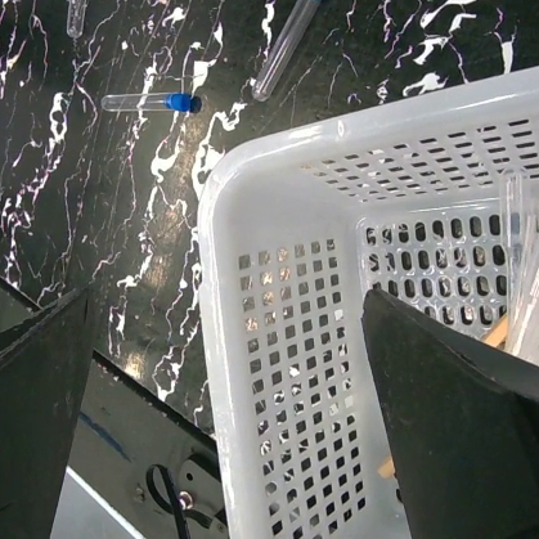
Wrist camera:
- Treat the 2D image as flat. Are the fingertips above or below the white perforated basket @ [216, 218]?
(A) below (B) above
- (A)
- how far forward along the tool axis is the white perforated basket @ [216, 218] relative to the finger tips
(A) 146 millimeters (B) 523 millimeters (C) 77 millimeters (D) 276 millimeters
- (C)
